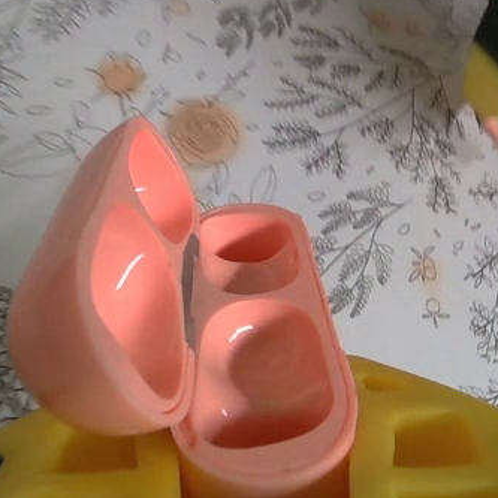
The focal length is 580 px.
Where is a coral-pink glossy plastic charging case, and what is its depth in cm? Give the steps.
Location: (160, 313)
Edge pixels: (42, 239), (355, 396)
Size in the image = √((355 - 42)² + (396 - 239)²) = 350 px
True size ≈ 4.0 cm
Distance from the camera = focal length · true size / size in the image = 580 · 4.0 / 350 = 6.6 cm
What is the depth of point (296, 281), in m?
0.085
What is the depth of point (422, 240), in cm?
22.4
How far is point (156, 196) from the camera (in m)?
0.092
